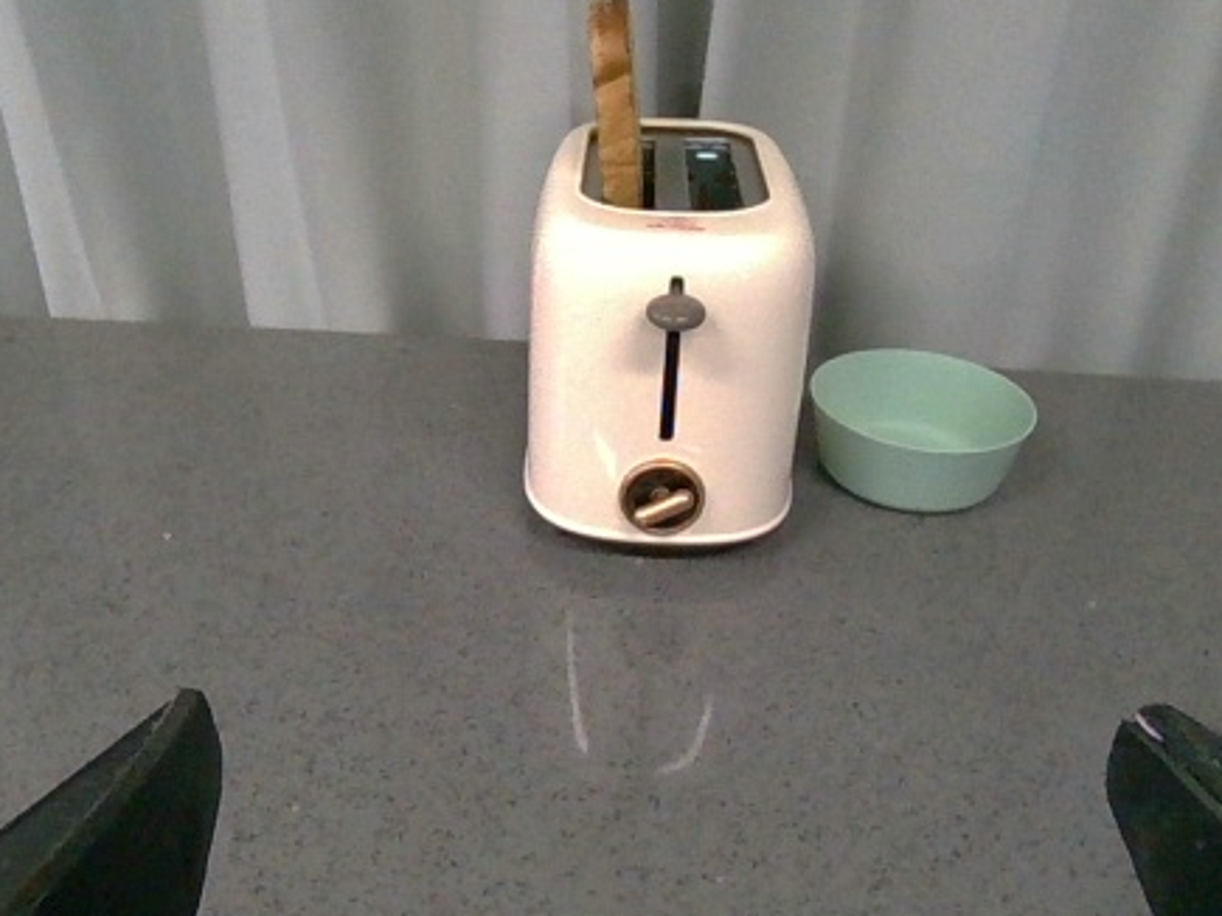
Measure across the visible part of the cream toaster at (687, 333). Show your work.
Actual size ≈ 12.3 cm
Edge pixels: (532, 326), (807, 340)
Size in pixels = sqrt((807 - 532)^2 + (340 - 326)^2) = 275 px
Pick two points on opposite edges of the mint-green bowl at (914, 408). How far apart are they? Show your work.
Actual size ≈ 11.3 cm
Edge pixels: (818, 429), (1029, 429)
Size in pixels = 1029 - 818 = 211 px
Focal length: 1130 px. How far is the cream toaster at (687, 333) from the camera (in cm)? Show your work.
Depth = focal length * actual size / size in pixels = 1130 * 12.3 / 275 = 50.5 cm
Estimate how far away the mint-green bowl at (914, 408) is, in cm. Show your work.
Depth = focal length * actual size / size in pixels = 1130 * 11.3 / 211 = 60.5 cm
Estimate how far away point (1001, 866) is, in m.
0.395
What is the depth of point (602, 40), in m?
0.509
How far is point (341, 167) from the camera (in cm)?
72.5
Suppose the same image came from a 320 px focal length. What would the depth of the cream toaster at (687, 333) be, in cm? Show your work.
Depth = focal length * actual size / size in pixels = 320 * 12.3 / 275 = 14.3 cm
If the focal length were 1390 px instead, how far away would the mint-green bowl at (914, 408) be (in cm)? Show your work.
Depth = focal length * actual size / size in pixels = 1390 * 11.3 / 211 = 74.4 cm
